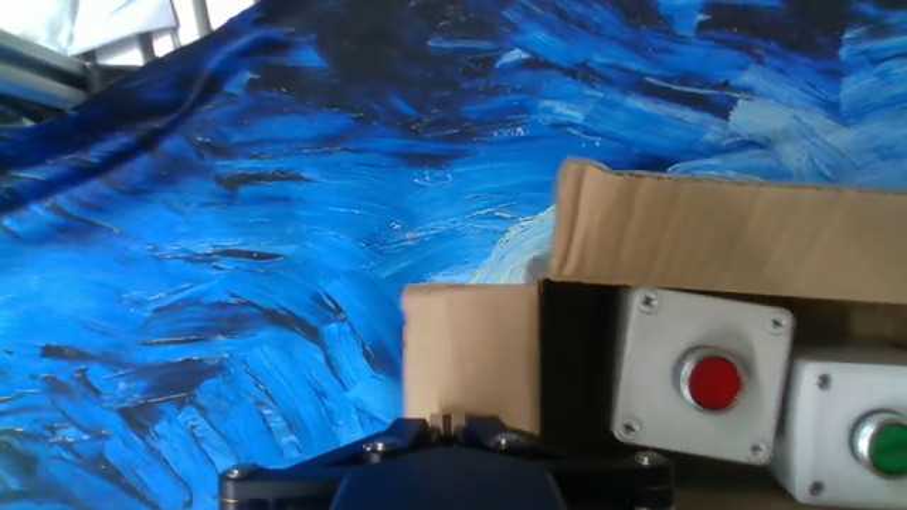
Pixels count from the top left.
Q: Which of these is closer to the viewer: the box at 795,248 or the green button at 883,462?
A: the box
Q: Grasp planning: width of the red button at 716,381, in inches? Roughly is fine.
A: My estimate is 1 in.
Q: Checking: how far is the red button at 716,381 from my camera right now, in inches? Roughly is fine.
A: 11 in from the camera.
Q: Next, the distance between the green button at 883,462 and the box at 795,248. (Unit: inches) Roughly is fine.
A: Best guess: 5 in.
